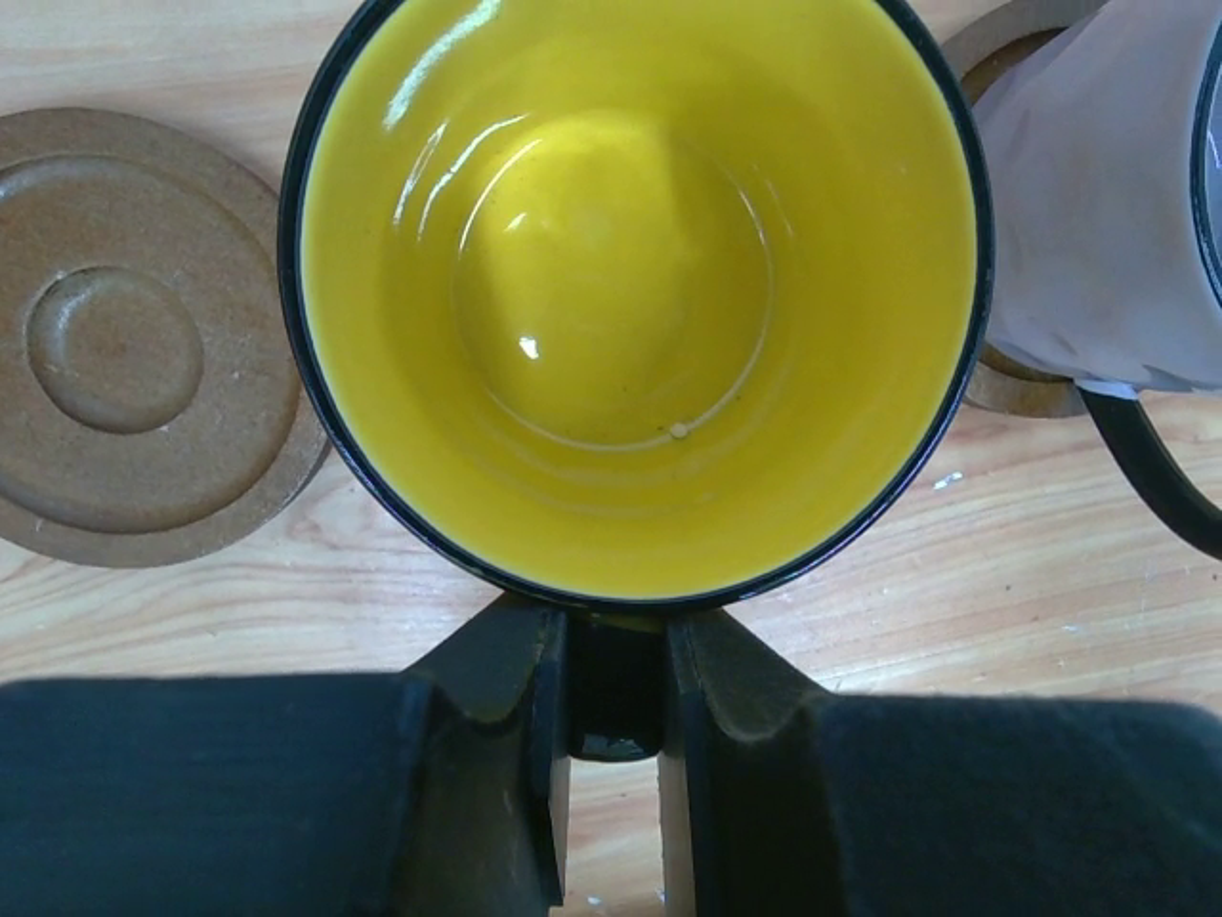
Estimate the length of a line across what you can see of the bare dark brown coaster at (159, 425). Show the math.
Physical size ≈ 10.6 cm
Edges: (163, 127), (163, 564)
Size in the image = 564 - 127 = 437 px
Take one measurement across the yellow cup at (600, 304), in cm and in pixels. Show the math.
Physical size ≈ 8.6 cm
Edges: (287, 304), (986, 304)
Size in the image = 986 - 287 = 699 px
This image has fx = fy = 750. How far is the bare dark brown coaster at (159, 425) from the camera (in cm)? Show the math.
Distance from the camera = focal length × physical size / size in the image = 750 × 10.6 / 437 = 18.2 cm
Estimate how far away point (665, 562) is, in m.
0.105
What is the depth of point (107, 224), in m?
0.175
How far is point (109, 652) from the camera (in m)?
0.203
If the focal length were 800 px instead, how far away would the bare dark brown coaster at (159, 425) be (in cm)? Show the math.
Distance from the camera = focal length × physical size / size in the image = 800 × 10.6 / 437 = 19.4 cm
